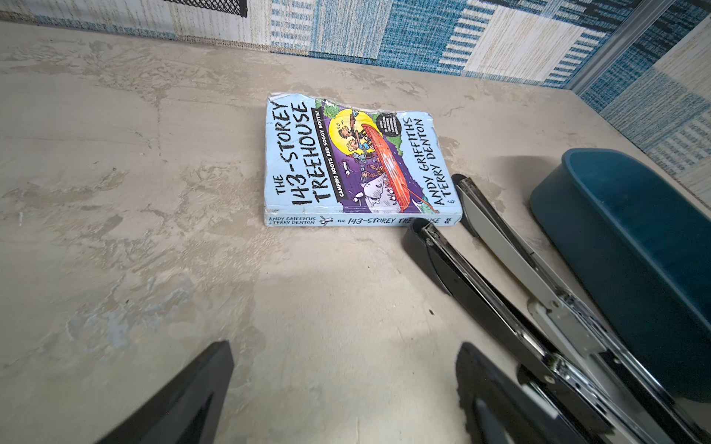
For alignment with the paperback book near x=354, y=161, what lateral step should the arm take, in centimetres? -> 1.6 centimetres right.
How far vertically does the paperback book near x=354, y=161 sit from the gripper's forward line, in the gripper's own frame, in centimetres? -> 1.9 centimetres up relative to the gripper axis.
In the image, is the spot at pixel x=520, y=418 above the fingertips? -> No.
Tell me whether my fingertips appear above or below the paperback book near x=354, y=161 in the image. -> In the image, the fingertips are below the paperback book near x=354, y=161.
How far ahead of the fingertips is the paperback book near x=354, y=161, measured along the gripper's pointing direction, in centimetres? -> 18.7 centimetres in the pointing direction.
